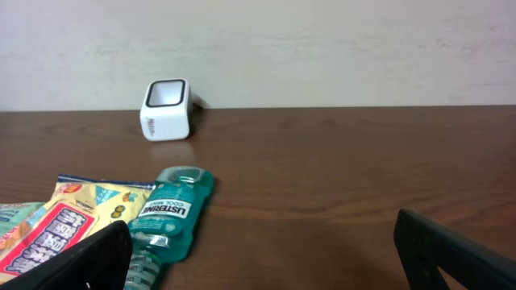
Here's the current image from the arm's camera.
Input: Along the approach axis only, how far from the fingertips to the snack bag at (86, 205)? Answer in a sentence.
Output: Depth-wise, along the approach, the snack bag at (86, 205) lies in front of the fingers by 0.172 m.
Input: For alignment with the snack bag at (86, 205), what lateral step should the arm take? Answer in a sentence.
Output: The TCP must translate sideways to align with the snack bag at (86, 205), by 0.198 m left.
